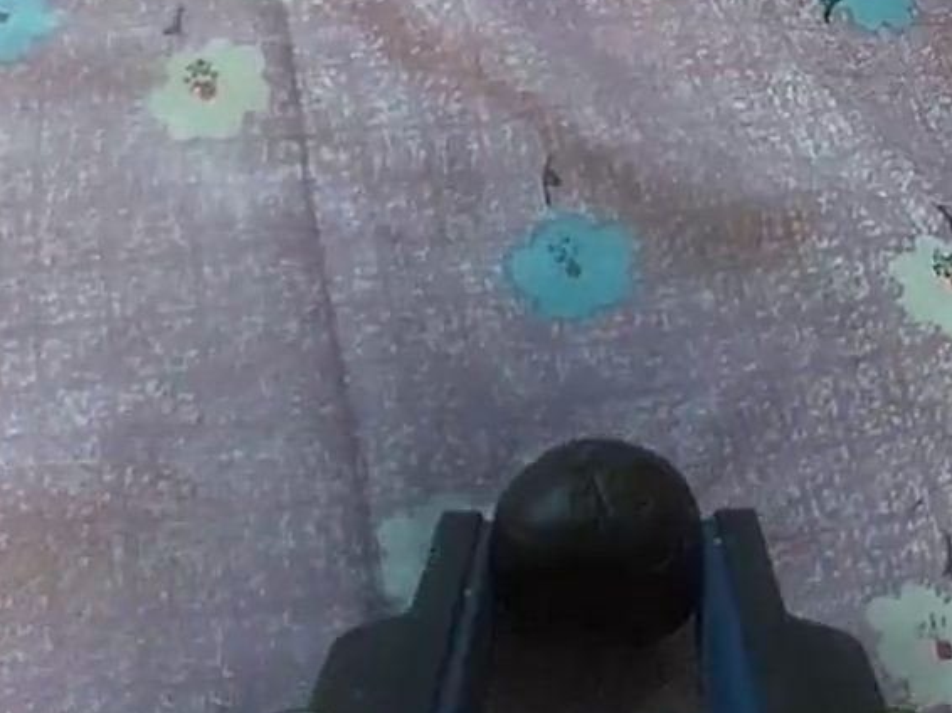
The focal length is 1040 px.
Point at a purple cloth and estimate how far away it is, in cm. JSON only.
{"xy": [909, 190], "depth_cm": 16.3}
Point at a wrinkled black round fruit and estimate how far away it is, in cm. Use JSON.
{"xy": [601, 517], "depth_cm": 11.4}
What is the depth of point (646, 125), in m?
0.164
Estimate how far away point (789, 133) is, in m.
0.170
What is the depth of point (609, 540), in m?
0.113
